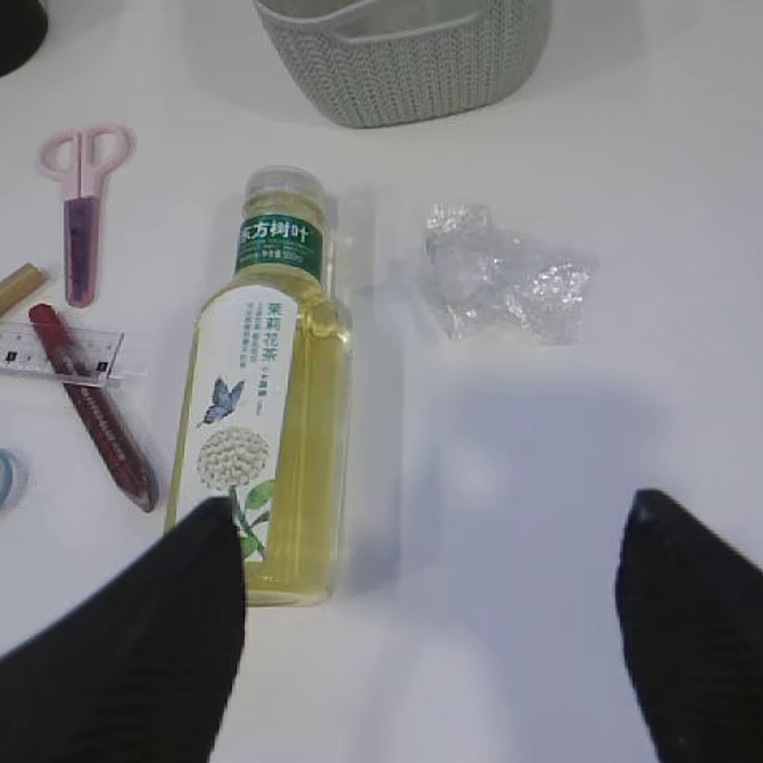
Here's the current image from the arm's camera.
Q: distance from camera to the crumpled plastic sheet at pixel (x=503, y=283) (metres)? Answer in a sentence.
A: I'd say 0.380m.
Q: left or right to line up w/ the crumpled plastic sheet at pixel (x=503, y=283)? Tell me briefly.
A: Right, as far as I can tell.
